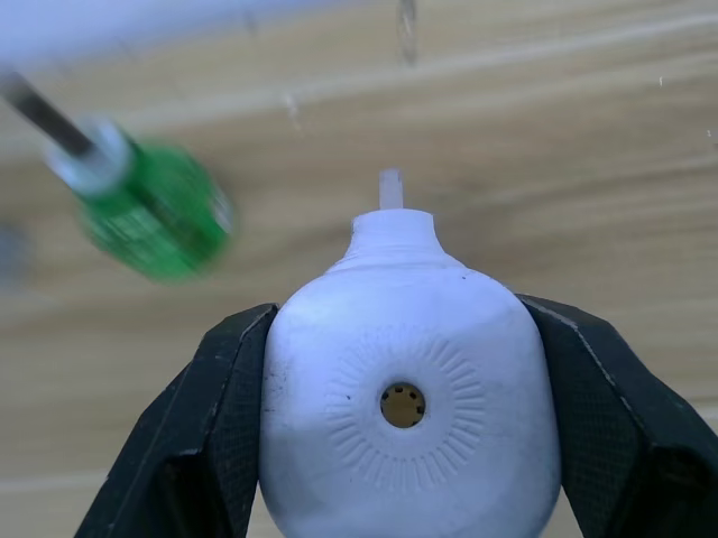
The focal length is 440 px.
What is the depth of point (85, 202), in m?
0.140
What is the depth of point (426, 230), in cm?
10.8
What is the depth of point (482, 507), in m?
0.073
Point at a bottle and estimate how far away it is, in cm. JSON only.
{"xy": [410, 423], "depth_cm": 7.9}
